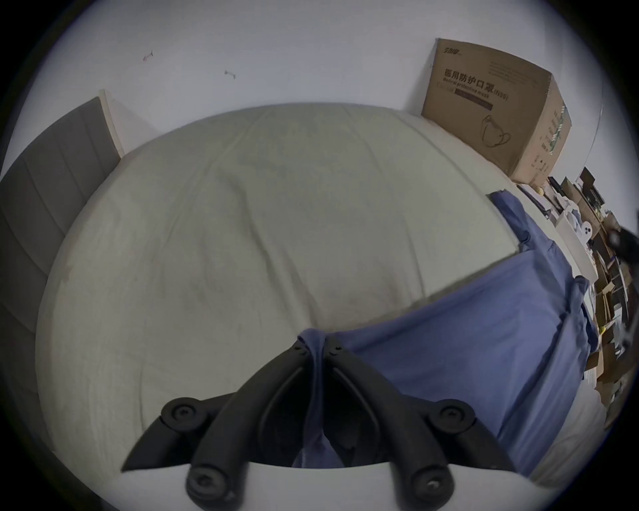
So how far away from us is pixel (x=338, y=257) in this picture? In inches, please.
It's roughly 6.6 in from the lens.
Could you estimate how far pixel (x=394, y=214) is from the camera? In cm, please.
Roughly 20.6 cm.
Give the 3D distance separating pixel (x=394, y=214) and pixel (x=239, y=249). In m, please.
Best guess: 0.173 m.
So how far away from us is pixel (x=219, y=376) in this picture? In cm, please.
Close to 10.6 cm.
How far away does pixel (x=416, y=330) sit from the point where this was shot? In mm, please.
It's about 135 mm away.
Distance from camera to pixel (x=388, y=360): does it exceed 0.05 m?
Yep.
